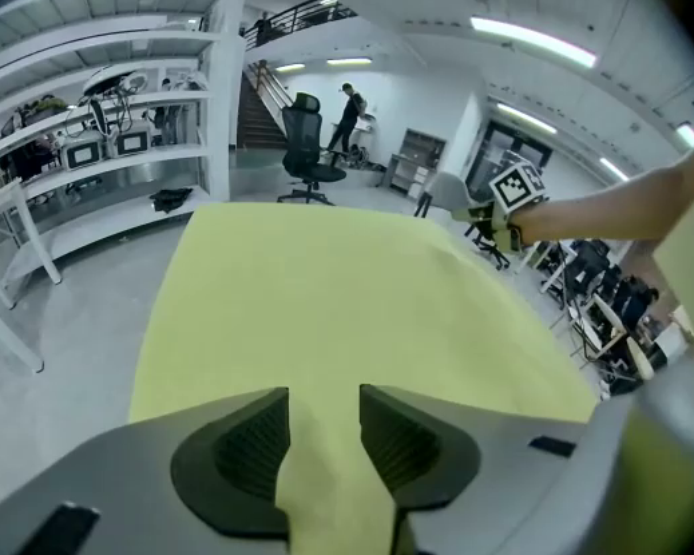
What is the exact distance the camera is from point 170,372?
116 millimetres

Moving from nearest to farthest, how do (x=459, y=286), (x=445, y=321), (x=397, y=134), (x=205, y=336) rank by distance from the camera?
(x=205, y=336) < (x=445, y=321) < (x=459, y=286) < (x=397, y=134)

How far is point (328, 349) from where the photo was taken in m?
0.181

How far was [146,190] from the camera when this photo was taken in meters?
1.264

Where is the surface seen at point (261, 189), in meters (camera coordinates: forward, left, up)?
(2.257, 1.032, 1.111)

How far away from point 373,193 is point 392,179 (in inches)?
42.61

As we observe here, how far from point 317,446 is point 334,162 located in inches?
95.96

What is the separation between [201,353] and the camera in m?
0.138

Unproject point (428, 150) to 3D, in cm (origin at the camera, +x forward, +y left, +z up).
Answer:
(348.7, -160.6, 245.0)

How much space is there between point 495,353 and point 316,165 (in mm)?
2293

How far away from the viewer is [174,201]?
47.30 inches

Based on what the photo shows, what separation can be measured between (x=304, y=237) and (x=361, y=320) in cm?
17.5

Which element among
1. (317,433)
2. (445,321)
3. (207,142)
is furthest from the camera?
(207,142)

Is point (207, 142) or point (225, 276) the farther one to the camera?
point (207, 142)

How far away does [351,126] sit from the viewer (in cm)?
360.0

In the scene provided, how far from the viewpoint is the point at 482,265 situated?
1.526 ft

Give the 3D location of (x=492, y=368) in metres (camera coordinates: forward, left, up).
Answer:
(0.220, -0.192, -0.114)

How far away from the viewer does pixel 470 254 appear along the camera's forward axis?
1.606 feet

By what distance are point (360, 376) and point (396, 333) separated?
0.236ft

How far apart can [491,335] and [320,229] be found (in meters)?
0.331

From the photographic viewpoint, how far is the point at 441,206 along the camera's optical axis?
1477 mm

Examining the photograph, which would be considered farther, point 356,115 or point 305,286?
point 356,115

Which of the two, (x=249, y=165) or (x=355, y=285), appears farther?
(x=249, y=165)
